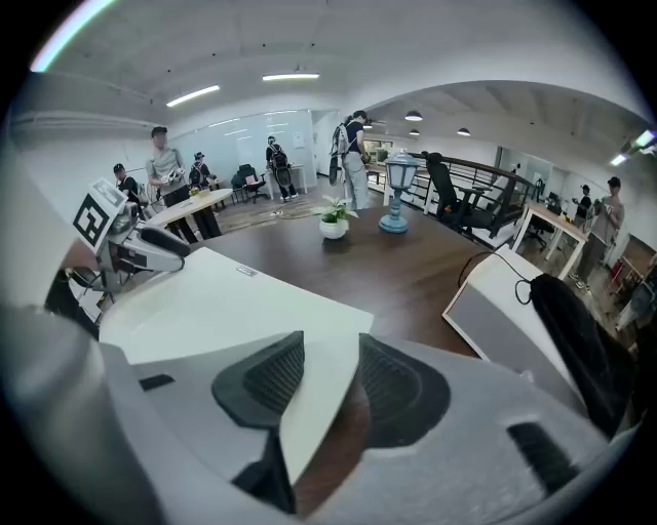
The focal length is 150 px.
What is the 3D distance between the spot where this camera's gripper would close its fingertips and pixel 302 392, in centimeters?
4.3

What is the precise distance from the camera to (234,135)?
10.470ft

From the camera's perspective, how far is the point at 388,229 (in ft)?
1.200

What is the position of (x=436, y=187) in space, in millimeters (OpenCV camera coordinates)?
(1134, -764, 1377)

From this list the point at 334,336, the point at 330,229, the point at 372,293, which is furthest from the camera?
the point at 330,229

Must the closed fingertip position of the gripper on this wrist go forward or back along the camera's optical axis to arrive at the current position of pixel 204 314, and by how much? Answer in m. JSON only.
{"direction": "forward", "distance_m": 0.024}

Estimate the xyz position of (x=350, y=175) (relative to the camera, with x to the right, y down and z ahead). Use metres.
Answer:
(0.286, -1.173, 2.031)

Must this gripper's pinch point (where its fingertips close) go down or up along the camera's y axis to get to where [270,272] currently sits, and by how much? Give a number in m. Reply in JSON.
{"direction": "up", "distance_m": 0.028}

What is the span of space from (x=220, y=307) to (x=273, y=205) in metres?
3.613

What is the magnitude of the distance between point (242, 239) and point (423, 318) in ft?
1.419

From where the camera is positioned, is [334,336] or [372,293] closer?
[334,336]

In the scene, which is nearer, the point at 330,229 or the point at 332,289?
the point at 332,289

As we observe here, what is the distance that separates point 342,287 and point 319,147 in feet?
18.916

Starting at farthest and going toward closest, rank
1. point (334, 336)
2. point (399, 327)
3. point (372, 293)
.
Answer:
point (372, 293)
point (399, 327)
point (334, 336)

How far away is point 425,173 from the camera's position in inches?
71.03

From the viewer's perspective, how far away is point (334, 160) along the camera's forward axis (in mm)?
1805

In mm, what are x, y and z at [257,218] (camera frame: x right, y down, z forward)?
(-1385, -753, 2729)

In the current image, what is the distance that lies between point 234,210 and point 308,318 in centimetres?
425.5

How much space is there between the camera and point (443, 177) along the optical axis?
137.9cm

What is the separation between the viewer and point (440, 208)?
1.419 m

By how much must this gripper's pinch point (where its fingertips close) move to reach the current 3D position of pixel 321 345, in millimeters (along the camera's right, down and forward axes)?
(1, 12, 1)

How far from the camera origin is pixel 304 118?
11.436ft

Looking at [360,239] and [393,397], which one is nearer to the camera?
[393,397]

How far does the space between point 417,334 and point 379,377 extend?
0.371 feet

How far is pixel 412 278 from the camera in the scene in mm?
238

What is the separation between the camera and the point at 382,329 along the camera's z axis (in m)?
0.173

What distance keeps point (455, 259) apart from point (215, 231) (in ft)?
6.190
